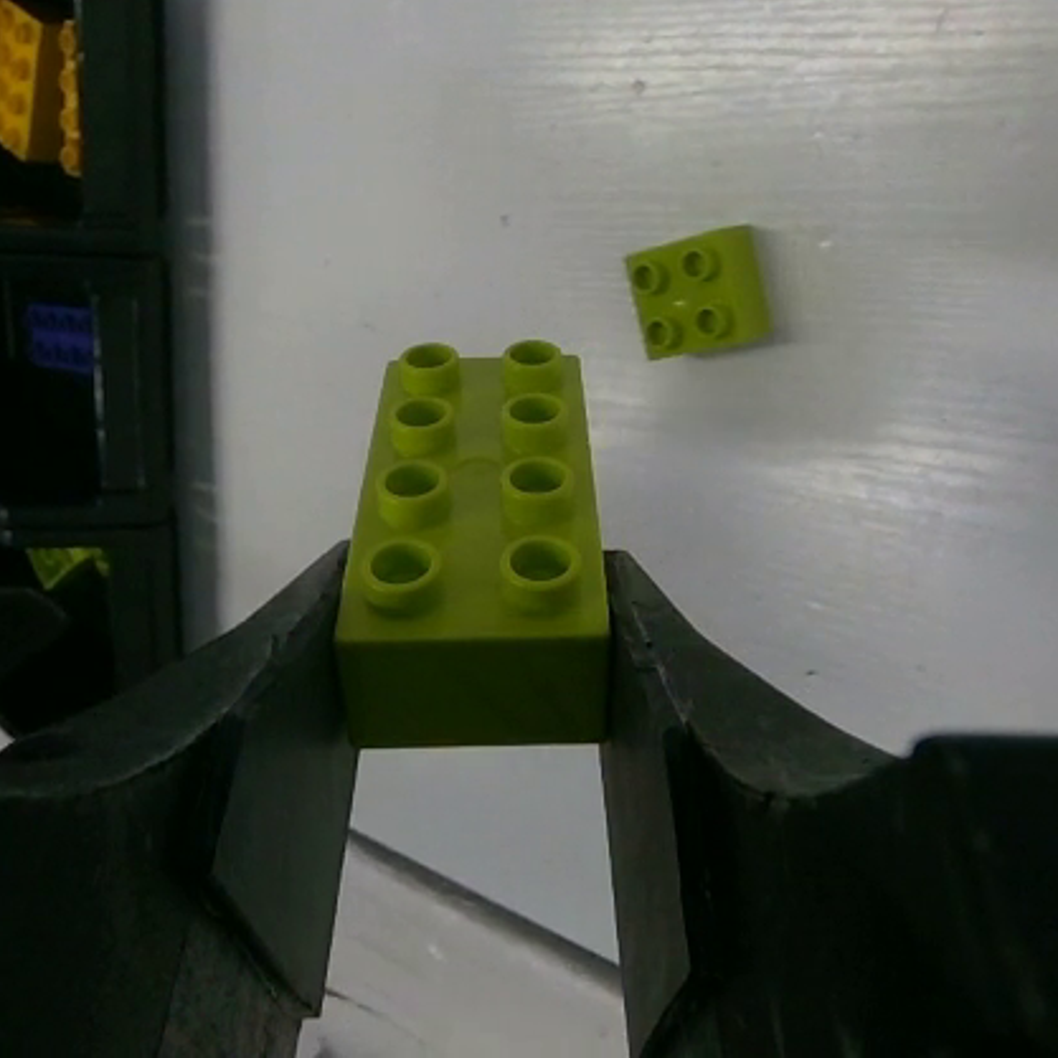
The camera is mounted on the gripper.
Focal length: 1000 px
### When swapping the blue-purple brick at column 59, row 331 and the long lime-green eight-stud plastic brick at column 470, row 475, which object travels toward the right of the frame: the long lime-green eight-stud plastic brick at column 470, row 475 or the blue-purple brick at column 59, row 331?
the blue-purple brick

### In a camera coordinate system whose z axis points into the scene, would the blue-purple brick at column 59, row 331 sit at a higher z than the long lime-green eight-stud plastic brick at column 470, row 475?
yes

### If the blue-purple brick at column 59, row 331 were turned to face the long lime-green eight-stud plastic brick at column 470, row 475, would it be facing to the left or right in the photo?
right

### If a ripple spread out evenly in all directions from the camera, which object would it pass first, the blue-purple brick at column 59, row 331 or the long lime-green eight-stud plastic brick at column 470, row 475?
the long lime-green eight-stud plastic brick

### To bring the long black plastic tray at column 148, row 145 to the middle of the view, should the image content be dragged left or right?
right

